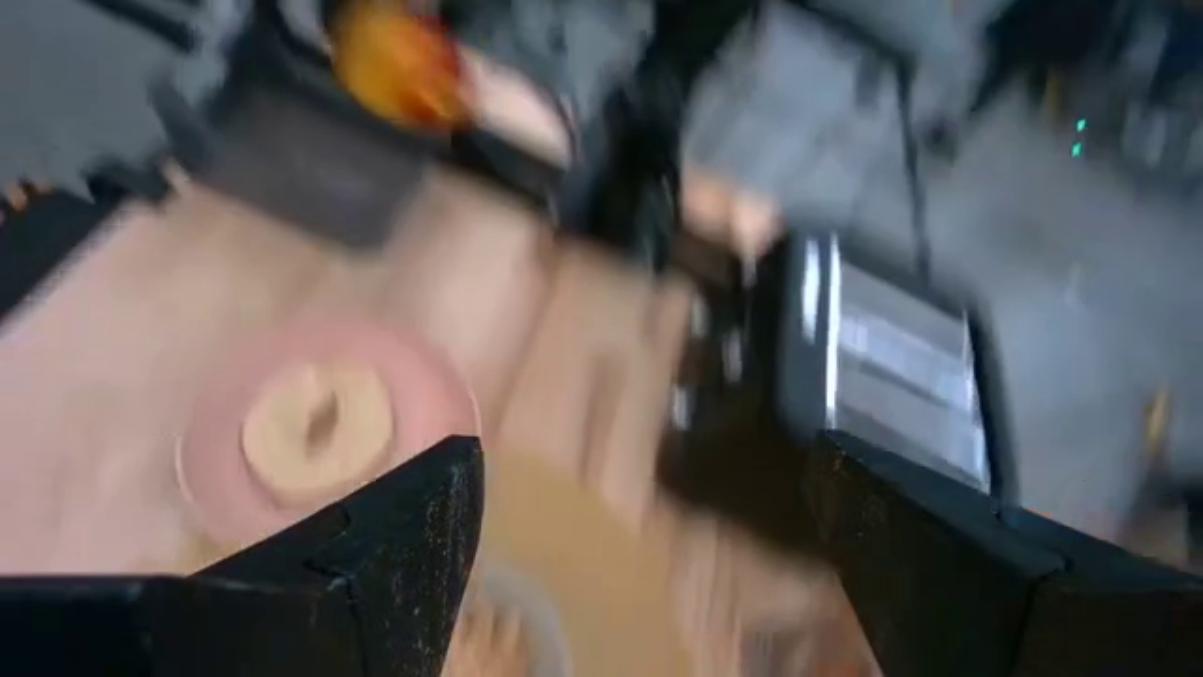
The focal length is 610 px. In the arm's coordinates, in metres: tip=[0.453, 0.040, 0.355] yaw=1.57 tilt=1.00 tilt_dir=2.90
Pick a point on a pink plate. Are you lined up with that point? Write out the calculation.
Pink plate: at (239, 514)
Spot straight below the gripper: (411, 670)
Offset right in the image ≈ -0.125 m
Offset up in the image ≈ 0.084 m
Image right, in the arm's axes = (cos(yaw), sin(yaw)) = (cos(1.57), sin(1.57)) = (0.001, 1.000)
Image up, in the arm's axes = (-sin(yaw), cos(yaw)) = (-1.000, 0.001)
Move = offset right * image right + offset up * image up = -0.125 * (0.001, 1.000) + 0.084 * (-1.000, 0.001) = (-0.084, -0.125) m
Target = tip + move = (0.453, 0.040) + (-0.084, -0.125) = (0.369, -0.085) m
Distance to move = sqrt((-0.084)^2 + (-0.125)^2) = 0.151 m
Lined up (within 0.02 m)? 0.151 >= 0.02, so no
